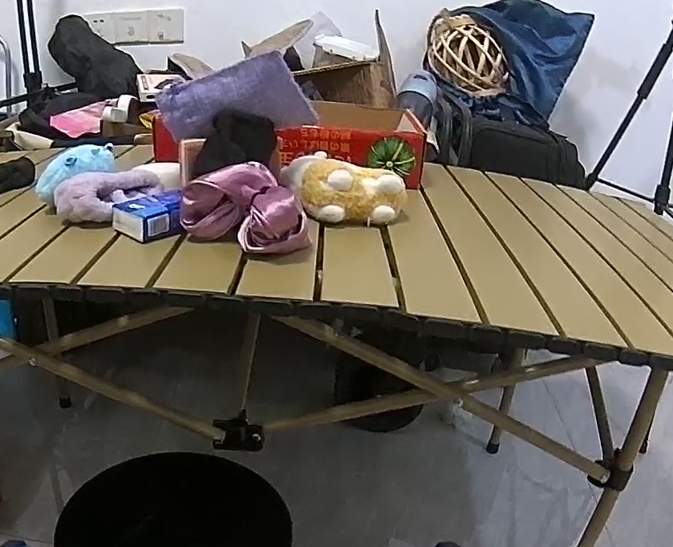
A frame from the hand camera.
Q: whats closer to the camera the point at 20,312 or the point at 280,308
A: point at 280,308
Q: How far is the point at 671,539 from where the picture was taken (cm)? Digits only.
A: 87.8
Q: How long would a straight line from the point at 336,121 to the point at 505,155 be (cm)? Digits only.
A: 35.7
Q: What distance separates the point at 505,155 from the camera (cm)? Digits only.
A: 109.1
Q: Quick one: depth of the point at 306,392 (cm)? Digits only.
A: 117.7
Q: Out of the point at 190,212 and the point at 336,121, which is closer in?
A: point at 190,212
